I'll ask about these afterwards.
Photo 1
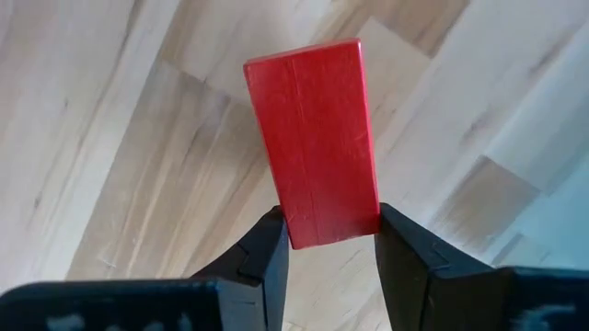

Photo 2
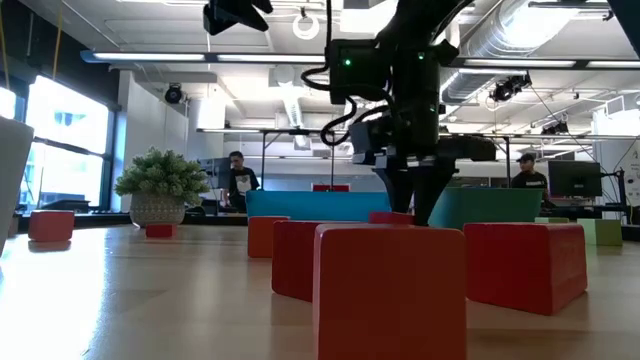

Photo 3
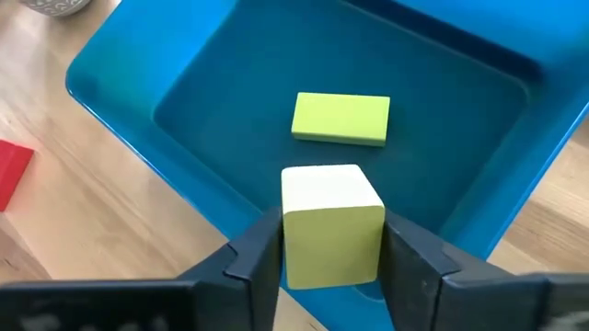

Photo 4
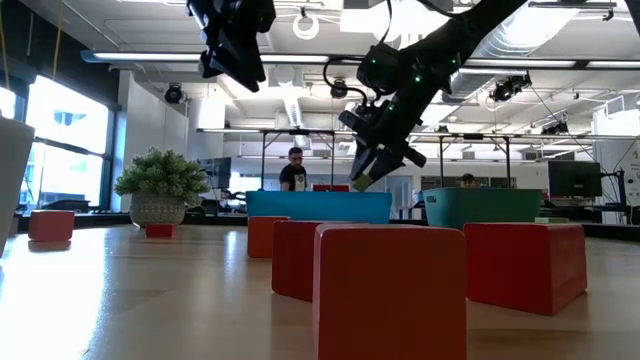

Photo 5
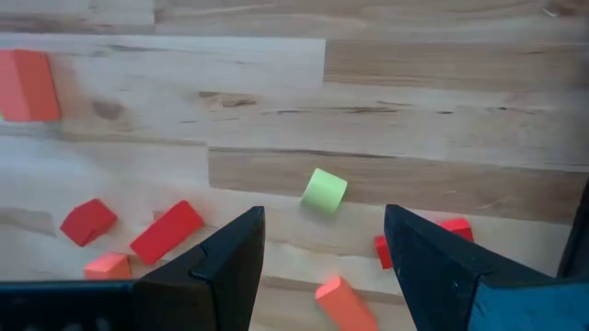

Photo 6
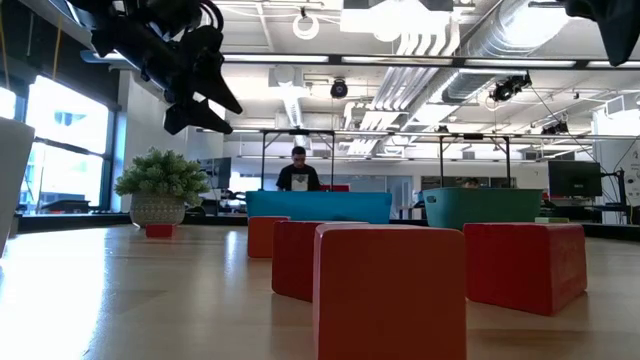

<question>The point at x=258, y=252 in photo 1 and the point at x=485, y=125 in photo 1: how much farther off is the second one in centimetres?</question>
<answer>5.4 cm</answer>
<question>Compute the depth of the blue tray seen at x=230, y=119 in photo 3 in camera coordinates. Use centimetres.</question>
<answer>23.0 cm</answer>
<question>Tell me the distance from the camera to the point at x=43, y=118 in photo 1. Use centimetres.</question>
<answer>10.9 cm</answer>
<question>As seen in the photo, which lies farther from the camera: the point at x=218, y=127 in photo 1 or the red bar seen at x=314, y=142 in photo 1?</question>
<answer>The point at x=218, y=127 in photo 1</answer>
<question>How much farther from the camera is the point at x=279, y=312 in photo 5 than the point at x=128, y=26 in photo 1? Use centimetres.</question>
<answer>21.0 cm</answer>
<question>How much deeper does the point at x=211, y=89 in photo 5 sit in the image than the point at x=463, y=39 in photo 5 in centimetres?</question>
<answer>3.9 cm</answer>
